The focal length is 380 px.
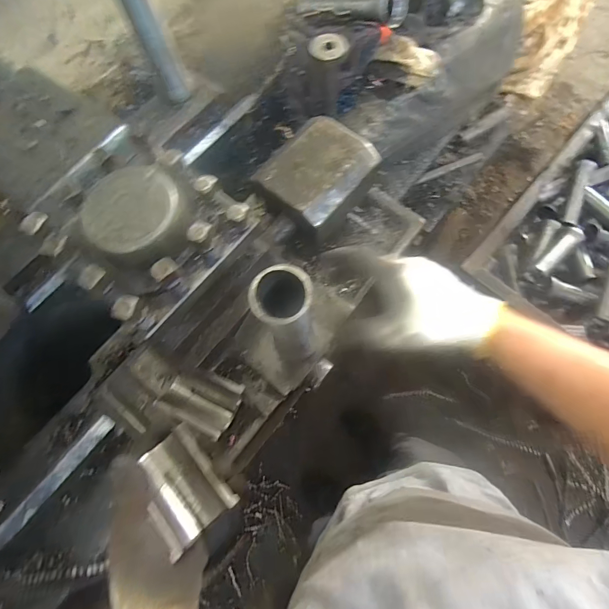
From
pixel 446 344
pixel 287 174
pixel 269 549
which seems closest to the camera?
pixel 446 344

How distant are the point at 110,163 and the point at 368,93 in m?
0.46

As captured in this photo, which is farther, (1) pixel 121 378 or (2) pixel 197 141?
(2) pixel 197 141

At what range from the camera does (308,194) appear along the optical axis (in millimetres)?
462

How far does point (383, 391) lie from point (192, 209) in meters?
1.15

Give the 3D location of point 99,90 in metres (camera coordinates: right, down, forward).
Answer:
(-0.937, -0.982, 1.722)

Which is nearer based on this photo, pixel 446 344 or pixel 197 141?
pixel 446 344

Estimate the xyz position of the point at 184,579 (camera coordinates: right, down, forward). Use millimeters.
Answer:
(-98, 227, 333)

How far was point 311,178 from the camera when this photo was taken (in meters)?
0.47

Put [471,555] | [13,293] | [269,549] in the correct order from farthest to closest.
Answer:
[269,549] > [13,293] > [471,555]

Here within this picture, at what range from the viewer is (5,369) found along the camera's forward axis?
0.61 metres

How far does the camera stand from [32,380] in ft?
2.11

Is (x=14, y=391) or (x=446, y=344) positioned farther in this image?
(x=14, y=391)

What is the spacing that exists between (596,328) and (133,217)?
3.414 feet

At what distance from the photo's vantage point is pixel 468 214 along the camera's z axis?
4.810ft

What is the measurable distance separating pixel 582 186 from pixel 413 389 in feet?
2.66

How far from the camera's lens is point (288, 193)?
463mm

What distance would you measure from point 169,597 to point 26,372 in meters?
0.48

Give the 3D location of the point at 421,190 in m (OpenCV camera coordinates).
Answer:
(0.295, -0.286, 0.927)

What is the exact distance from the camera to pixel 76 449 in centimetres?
50.0

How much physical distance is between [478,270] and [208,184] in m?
0.67

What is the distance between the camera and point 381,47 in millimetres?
606

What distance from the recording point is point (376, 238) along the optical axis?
54.7 cm
